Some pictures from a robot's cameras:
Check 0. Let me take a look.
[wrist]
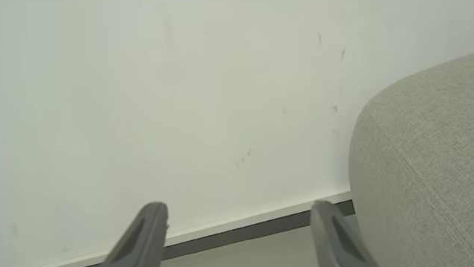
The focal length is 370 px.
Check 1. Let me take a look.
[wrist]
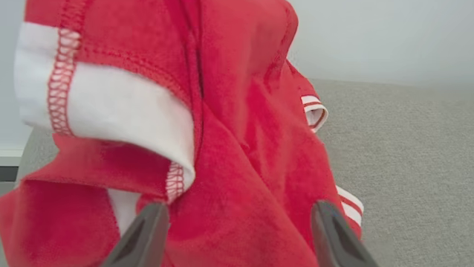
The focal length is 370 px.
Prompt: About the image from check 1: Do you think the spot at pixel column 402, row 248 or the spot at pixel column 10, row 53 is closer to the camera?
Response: The spot at pixel column 402, row 248.

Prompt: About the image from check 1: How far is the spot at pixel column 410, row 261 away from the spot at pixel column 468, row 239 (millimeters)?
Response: Approx. 53 millimetres.

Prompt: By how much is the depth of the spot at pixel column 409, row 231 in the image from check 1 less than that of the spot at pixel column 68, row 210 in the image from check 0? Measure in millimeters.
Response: 557 millimetres.

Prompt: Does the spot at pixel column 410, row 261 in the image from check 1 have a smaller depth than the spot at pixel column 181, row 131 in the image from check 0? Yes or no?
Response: Yes.

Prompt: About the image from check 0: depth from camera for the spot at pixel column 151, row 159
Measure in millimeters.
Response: Approx. 727 millimetres.

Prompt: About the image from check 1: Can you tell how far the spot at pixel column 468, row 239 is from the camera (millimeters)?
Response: Approx. 229 millimetres.

